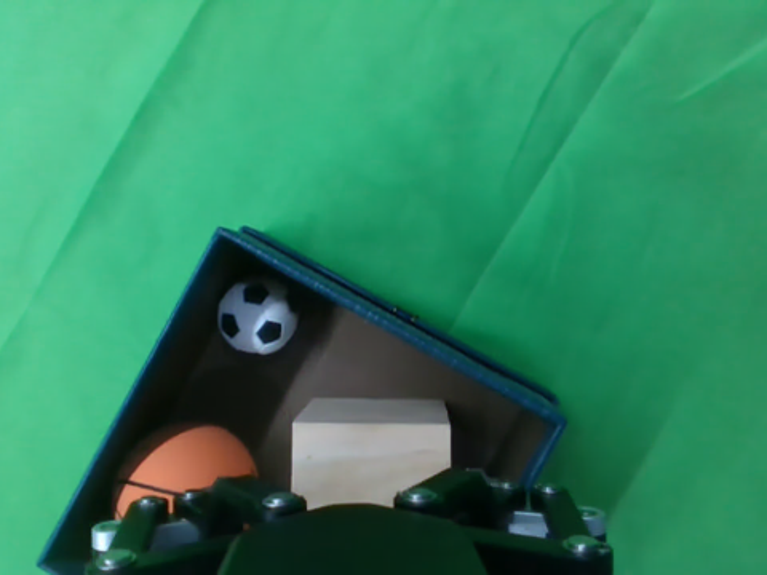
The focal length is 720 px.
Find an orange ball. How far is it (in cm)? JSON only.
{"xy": [200, 454], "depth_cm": 28.7}
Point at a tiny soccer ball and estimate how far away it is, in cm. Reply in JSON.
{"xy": [256, 313], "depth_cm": 29.8}
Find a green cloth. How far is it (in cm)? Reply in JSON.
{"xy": [569, 168], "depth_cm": 32.9}
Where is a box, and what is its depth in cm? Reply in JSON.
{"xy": [363, 352], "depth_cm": 33.1}
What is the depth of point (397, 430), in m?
0.266
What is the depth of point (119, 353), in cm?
34.4
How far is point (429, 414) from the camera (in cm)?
29.0
